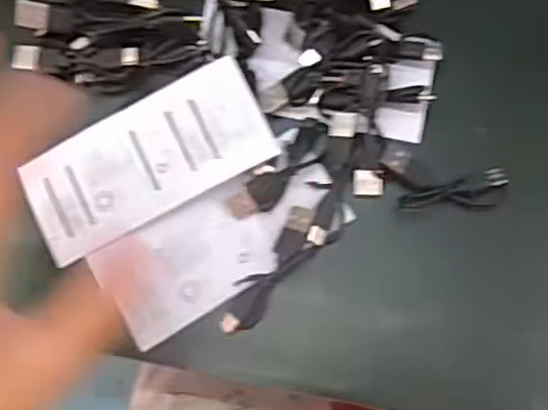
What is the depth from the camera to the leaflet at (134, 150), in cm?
34.9
